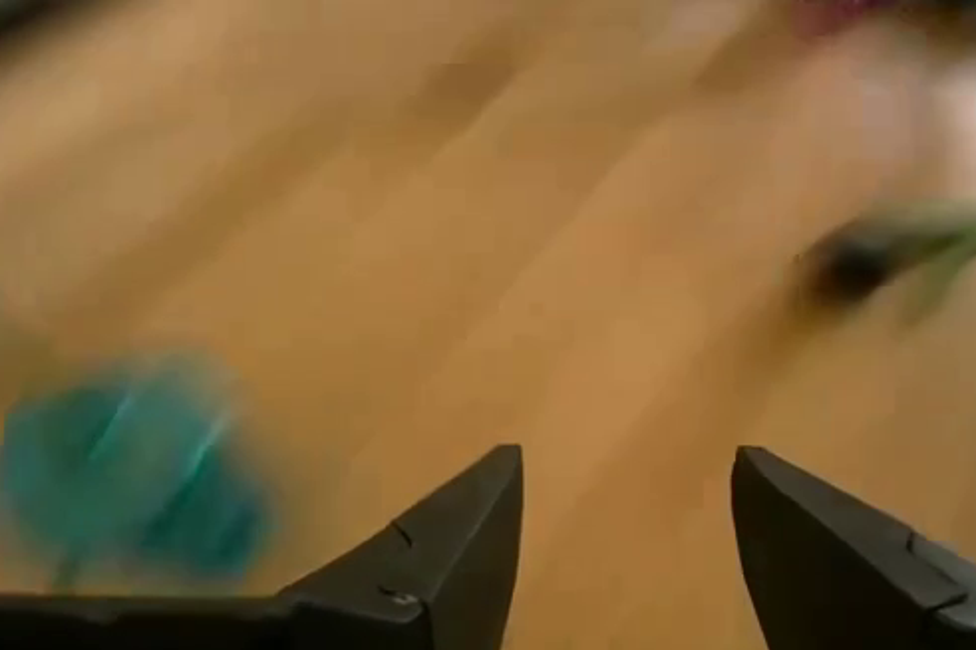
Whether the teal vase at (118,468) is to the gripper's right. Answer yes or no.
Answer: no
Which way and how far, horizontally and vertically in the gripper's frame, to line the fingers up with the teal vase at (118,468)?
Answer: 5.7 inches to the left and 1.7 inches down
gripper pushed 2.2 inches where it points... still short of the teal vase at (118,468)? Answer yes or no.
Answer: yes
